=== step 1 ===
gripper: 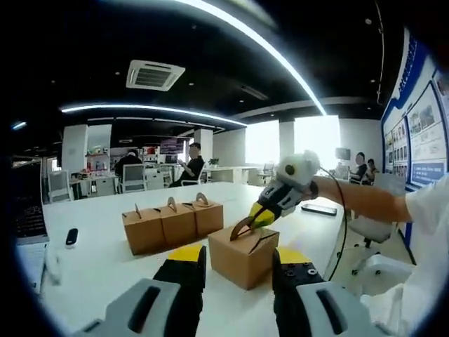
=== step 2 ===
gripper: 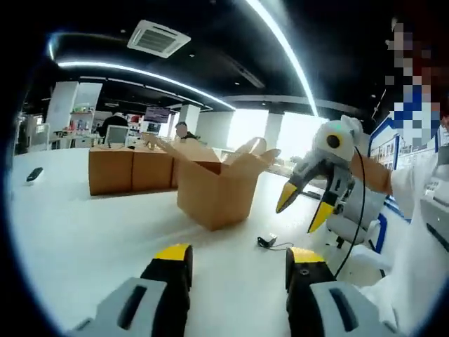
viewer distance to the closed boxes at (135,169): 24.3 cm
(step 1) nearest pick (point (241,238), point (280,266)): Point (280,266)
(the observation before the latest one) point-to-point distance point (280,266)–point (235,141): 568.3 cm
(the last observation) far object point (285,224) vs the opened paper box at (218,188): Point (285,224)
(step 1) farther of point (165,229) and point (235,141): Point (235,141)
